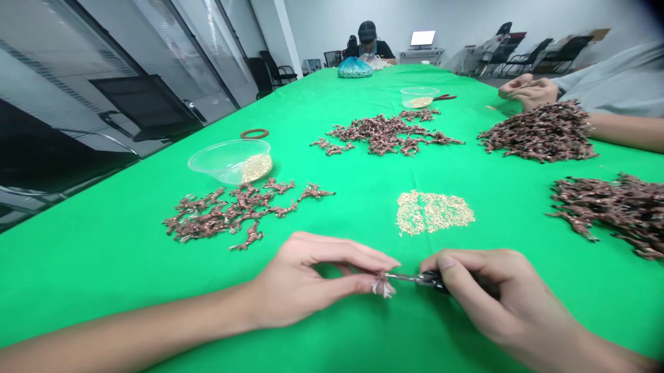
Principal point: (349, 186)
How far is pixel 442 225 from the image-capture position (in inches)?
9.12

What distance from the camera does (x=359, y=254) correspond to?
140 mm

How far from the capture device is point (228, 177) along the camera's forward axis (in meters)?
0.337

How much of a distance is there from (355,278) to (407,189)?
204mm

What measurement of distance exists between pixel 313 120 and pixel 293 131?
0.116 metres

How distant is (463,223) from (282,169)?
35.1 cm

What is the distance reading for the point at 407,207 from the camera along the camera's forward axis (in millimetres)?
258

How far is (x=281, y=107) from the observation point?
72.4cm

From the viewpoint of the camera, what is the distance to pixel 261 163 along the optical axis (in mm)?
330

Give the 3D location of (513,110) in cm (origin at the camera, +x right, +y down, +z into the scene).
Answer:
(58.1, -35.6, 58.3)

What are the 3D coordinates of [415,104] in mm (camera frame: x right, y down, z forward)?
(258, -428, 646)

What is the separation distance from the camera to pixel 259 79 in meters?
1.656

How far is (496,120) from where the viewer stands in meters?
0.520

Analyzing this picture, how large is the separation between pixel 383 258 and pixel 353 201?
5.35 inches

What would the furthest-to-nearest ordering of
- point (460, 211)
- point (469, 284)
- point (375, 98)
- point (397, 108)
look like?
point (375, 98), point (397, 108), point (460, 211), point (469, 284)

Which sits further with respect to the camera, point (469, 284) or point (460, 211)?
point (460, 211)

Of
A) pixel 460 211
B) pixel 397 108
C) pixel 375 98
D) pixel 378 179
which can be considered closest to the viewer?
pixel 460 211

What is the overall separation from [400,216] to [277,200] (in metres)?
0.206

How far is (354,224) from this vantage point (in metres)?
0.240

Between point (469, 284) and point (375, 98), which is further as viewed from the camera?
point (375, 98)

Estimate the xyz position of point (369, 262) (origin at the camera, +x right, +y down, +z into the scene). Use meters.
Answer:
(0.016, 0.086, 0.138)

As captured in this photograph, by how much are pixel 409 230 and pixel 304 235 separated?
0.473ft
